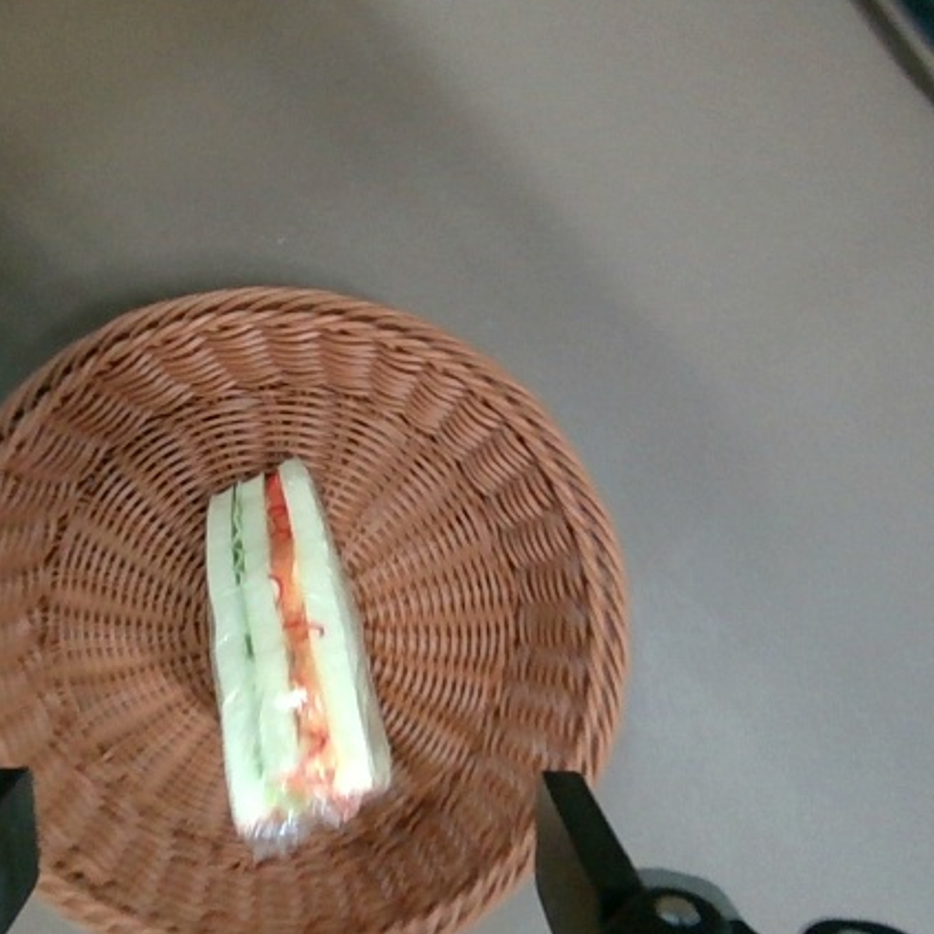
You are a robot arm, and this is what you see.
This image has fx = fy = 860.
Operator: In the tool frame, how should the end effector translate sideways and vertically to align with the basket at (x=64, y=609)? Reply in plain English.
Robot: It's 118 millimetres left and 29 millimetres down.
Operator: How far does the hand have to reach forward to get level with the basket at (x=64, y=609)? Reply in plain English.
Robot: I'd say 221 millimetres.
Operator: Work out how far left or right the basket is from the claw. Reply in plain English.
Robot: 118 millimetres left.
